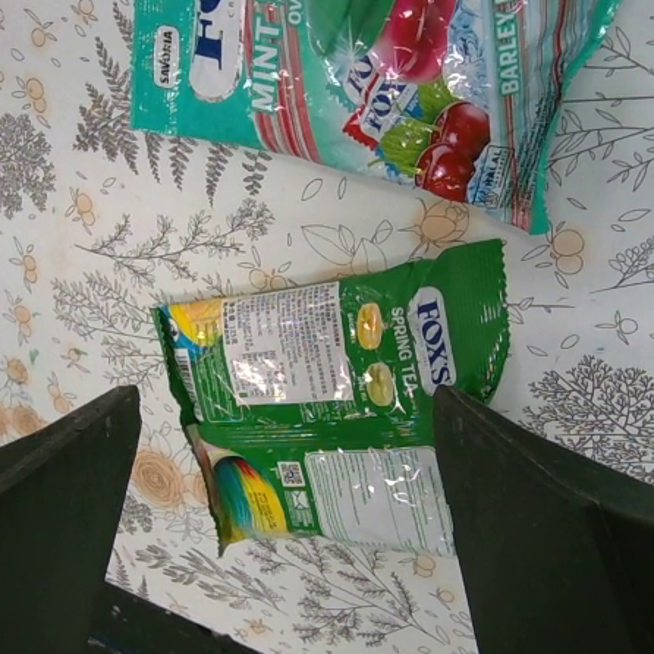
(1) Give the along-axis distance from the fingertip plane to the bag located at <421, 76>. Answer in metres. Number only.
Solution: 0.097
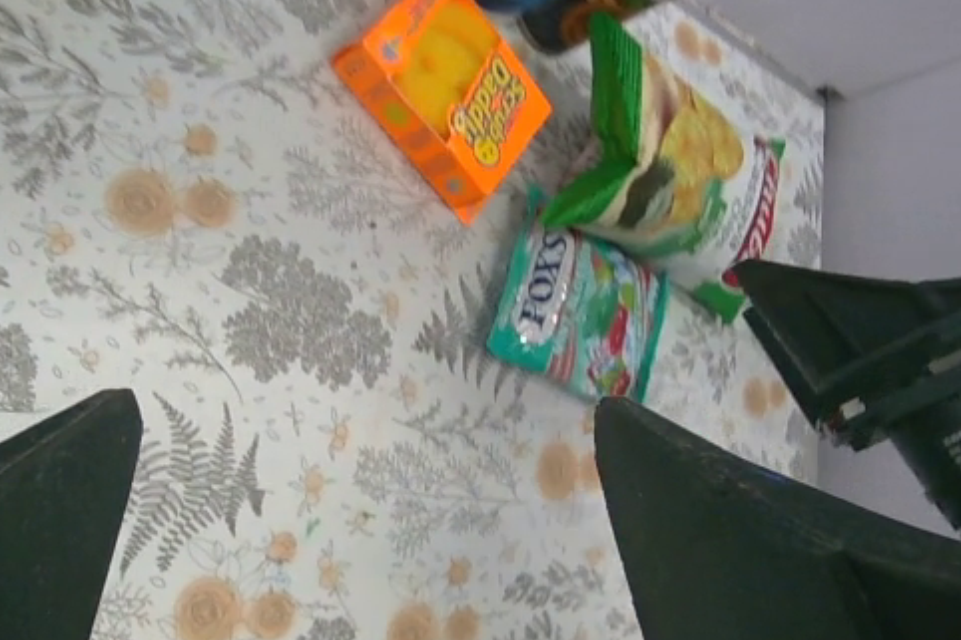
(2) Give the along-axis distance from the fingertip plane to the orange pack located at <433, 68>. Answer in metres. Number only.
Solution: 0.387
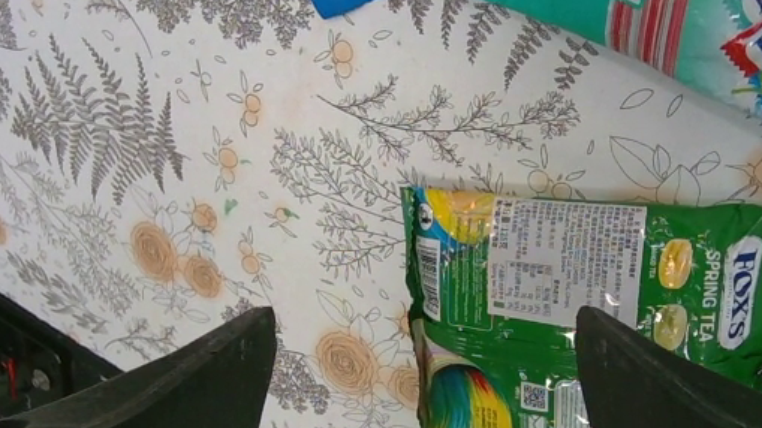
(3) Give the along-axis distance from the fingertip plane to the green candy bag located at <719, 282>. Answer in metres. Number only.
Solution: 0.041
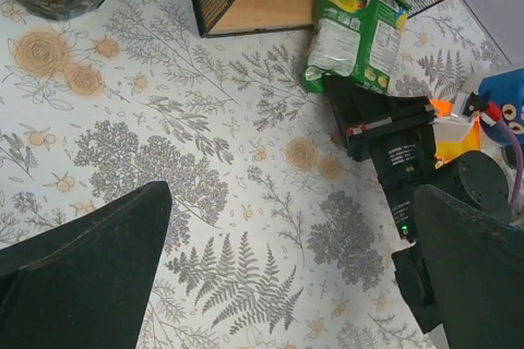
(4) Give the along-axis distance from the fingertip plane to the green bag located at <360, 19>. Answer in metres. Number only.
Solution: 0.359
